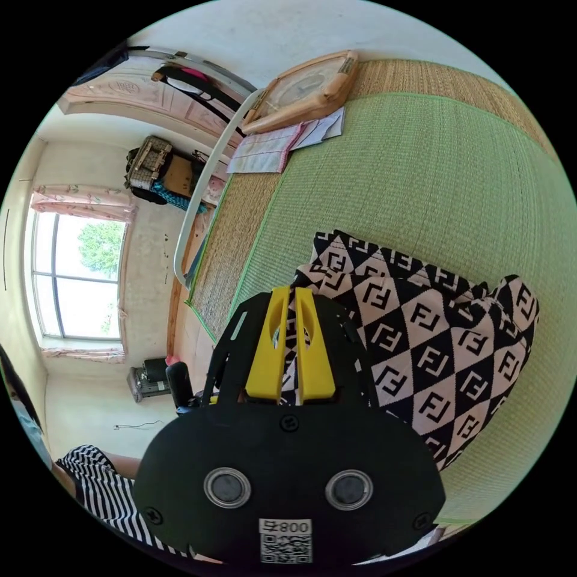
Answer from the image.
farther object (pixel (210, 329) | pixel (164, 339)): pixel (164, 339)
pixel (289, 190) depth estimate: 342mm
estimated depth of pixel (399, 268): 185mm
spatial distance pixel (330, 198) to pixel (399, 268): 184mm
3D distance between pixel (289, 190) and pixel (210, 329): 471mm
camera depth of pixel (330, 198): 277mm
